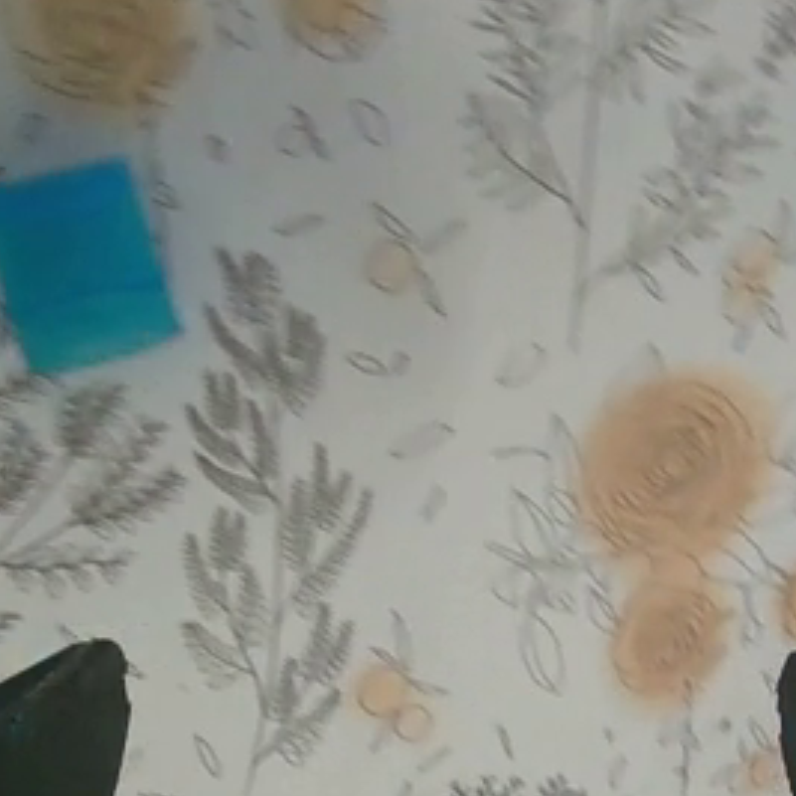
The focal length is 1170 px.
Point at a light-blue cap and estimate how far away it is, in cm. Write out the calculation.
Position in the image: (73, 260)
Opposite edges: (53, 172), (101, 363)
Size in the image = √((101 - 53)² + (363 - 172)²) = 197 px
Real size ≈ 3.2 cm
Depth = focal length × real size / size in the image = 1170 × 3.2 / 197 = 19.0 cm
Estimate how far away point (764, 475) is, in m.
0.261
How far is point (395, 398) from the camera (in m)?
0.227
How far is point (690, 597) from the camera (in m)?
0.267
